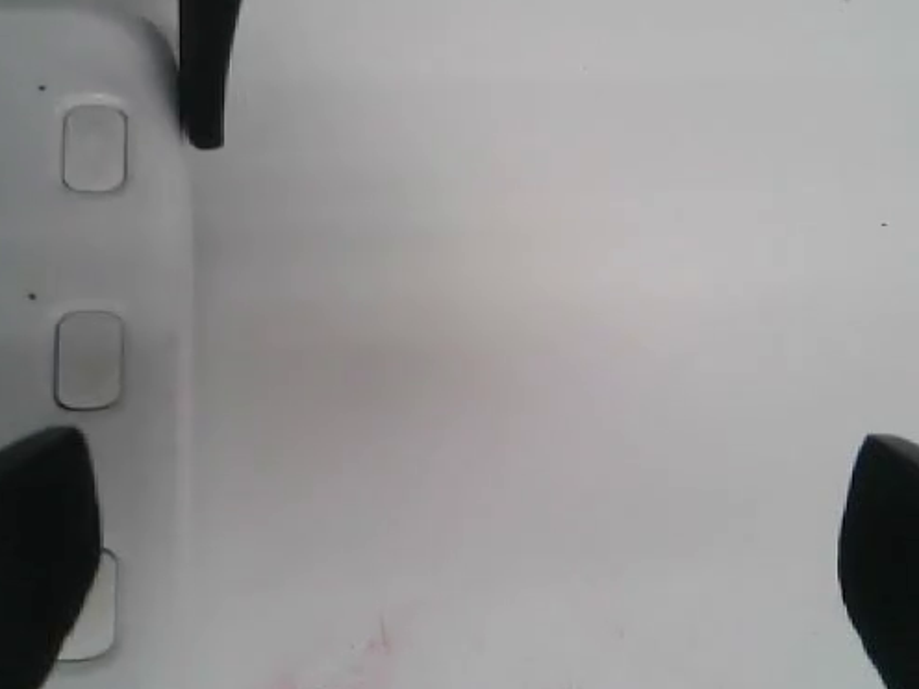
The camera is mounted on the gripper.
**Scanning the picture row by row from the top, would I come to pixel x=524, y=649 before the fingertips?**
No.

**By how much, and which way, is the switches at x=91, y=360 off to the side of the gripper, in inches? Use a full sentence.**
Relative to the jaws, the side-to-side position of the switches at x=91, y=360 is 2.7 inches left.

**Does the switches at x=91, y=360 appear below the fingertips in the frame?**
No.

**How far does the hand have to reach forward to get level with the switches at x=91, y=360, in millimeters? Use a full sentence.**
The fingertips would draw level with the switches at x=91, y=360 after a forward move of 52 millimeters.

